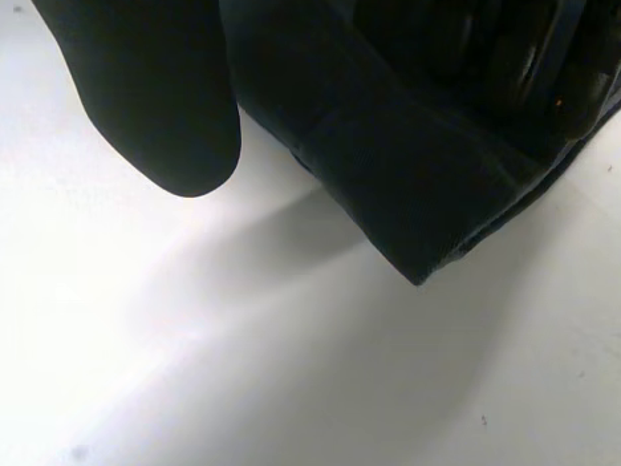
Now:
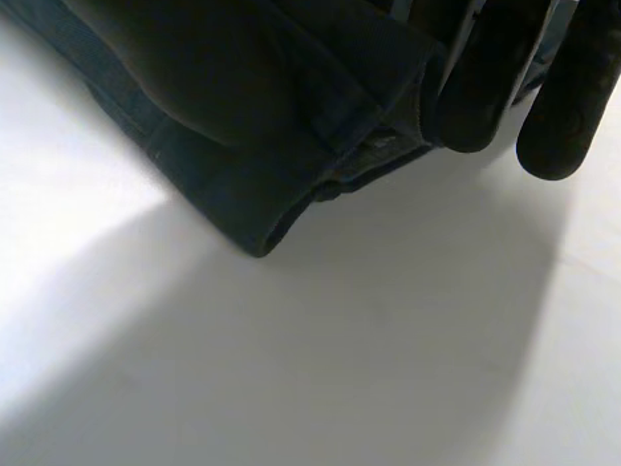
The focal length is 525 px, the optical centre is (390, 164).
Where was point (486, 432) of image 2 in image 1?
out of view
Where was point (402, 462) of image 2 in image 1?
out of view
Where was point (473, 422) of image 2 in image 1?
out of view
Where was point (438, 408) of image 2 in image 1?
out of view
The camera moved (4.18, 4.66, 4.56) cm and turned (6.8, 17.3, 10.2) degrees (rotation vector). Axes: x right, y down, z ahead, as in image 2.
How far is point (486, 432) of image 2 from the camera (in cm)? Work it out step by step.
Same point in image 1: out of view, so can't triangulate
Depth ≈ 10.3 cm
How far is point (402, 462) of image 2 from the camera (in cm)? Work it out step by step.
Same point in image 1: out of view, so can't triangulate
Depth ≈ 9.3 cm
